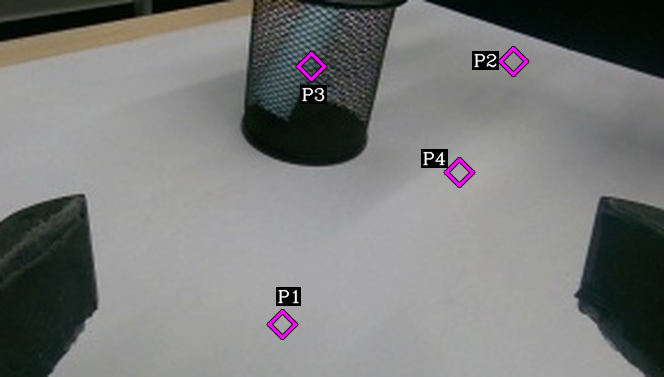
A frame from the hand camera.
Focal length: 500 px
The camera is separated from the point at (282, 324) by 206mm.
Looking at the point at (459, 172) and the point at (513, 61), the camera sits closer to the point at (459, 172).
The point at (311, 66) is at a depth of 268mm.
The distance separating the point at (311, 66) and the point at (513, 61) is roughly 322mm.
